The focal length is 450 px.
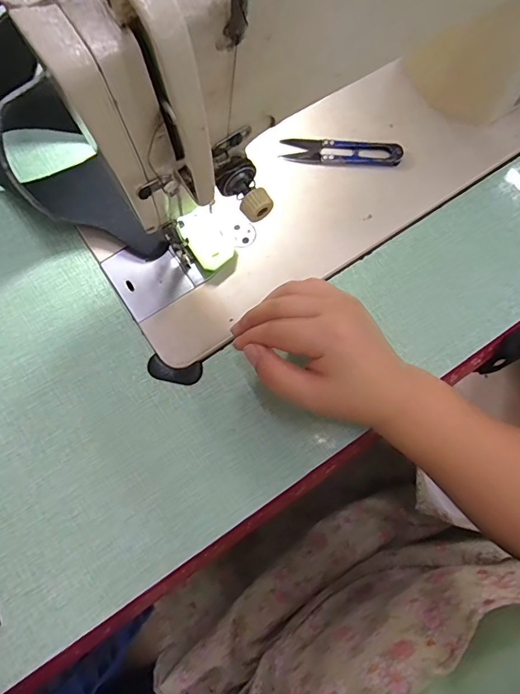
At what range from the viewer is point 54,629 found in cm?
31.4

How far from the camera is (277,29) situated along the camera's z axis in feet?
0.620

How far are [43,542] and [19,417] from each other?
94 mm

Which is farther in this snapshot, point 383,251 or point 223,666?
point 223,666

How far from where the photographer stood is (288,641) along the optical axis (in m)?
0.426

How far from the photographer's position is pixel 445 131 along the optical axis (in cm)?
39.6

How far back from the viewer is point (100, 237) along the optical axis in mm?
378

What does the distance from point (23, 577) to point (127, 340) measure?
0.610 ft

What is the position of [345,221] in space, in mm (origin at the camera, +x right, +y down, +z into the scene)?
(73, -107, 383)

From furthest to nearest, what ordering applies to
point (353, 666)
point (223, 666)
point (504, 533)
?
point (223, 666), point (504, 533), point (353, 666)

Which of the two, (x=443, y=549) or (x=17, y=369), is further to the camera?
(x=443, y=549)

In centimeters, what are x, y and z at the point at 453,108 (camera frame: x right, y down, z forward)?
(16.5, -20.4, 38.3)

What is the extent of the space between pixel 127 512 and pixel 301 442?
0.139m

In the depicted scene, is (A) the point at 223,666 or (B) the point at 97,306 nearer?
(B) the point at 97,306

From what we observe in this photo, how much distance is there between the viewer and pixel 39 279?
37.4 centimetres

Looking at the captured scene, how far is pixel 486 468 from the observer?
1.038 ft

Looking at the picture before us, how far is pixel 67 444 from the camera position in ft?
1.119

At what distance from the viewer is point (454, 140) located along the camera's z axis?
0.398 m

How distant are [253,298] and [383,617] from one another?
0.251m

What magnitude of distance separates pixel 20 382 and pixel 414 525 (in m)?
0.399

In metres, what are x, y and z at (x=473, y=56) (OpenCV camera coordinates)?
(0.161, -0.219, 0.338)

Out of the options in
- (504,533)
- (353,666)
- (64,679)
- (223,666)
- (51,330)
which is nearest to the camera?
(353,666)

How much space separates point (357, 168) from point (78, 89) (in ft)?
0.905
